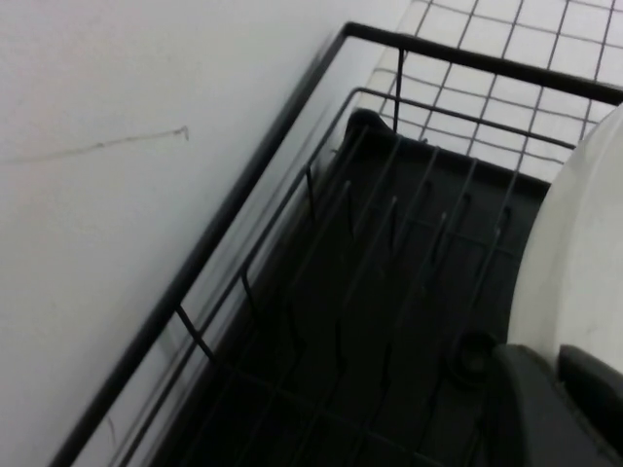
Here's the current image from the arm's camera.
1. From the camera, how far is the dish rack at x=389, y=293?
~409 mm
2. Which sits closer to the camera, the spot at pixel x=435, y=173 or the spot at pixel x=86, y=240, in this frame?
the spot at pixel x=86, y=240
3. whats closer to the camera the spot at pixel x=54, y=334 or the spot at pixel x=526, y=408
the spot at pixel x=526, y=408
